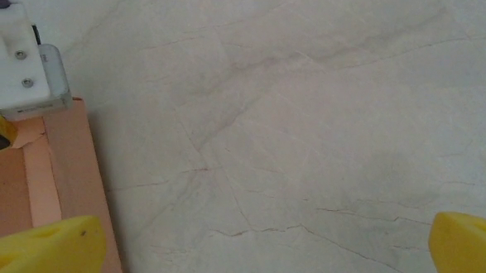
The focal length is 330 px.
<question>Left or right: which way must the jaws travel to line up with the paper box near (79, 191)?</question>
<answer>Left, as far as I can tell.</answer>
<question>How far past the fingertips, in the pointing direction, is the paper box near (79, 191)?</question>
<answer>Close to 12.4 centimeters.</answer>
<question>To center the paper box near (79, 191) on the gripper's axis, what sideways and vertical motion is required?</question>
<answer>Move 14.1 centimeters to the left and 9.3 centimeters down.</answer>
